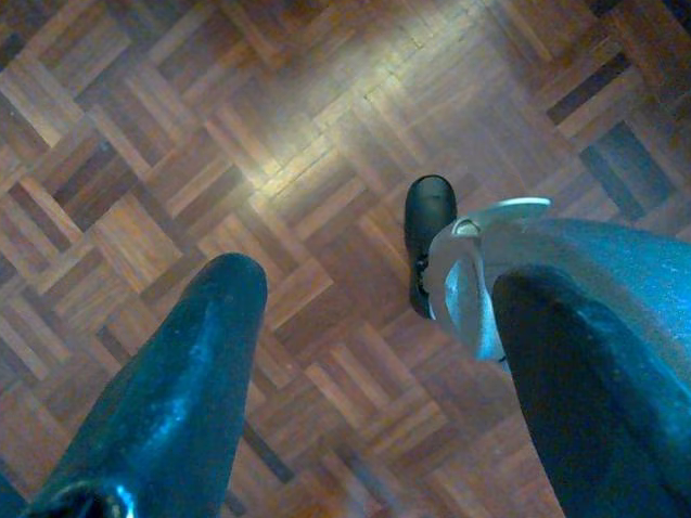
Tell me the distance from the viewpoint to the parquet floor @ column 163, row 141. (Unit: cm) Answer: approximately 64.3 centimeters
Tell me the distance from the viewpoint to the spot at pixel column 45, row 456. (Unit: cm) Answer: approximately 70.8 centimeters
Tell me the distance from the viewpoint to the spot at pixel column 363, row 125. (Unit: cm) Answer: approximately 61.6 centimeters
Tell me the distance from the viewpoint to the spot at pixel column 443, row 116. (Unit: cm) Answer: approximately 60.6 centimeters
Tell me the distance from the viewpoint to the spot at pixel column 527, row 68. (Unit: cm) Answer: approximately 59.5 centimeters
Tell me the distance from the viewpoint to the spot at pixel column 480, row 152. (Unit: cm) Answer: approximately 60.8 centimeters
